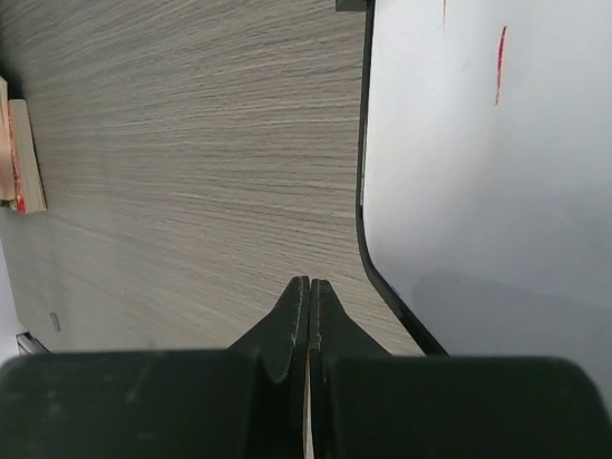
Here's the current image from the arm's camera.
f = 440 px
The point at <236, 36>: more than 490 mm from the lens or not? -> no
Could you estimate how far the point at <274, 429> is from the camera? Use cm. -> 5.7 cm
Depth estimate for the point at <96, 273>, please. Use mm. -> 459 mm
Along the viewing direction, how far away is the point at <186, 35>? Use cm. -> 27.1 cm
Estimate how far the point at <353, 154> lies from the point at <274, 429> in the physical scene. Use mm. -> 158 mm
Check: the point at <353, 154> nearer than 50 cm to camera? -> yes
